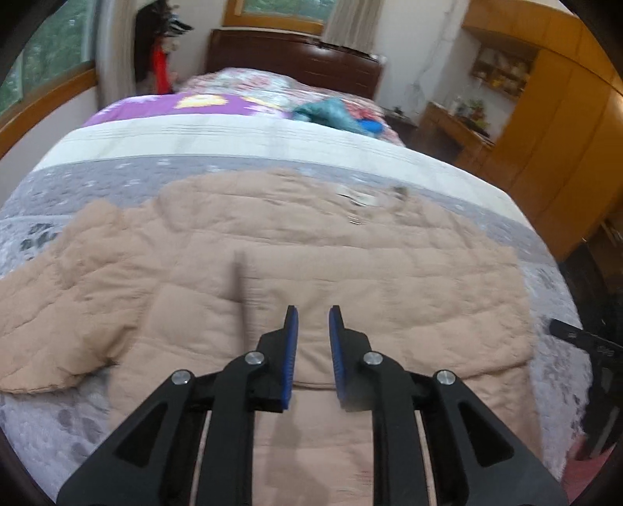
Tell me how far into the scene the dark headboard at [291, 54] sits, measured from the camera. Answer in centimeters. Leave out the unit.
173
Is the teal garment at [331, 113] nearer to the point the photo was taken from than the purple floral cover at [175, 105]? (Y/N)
N.
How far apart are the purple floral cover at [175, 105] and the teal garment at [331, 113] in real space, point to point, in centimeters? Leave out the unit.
78
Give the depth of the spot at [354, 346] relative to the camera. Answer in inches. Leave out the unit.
3
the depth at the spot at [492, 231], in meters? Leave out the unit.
0.45
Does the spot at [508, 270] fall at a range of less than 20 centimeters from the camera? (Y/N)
N.
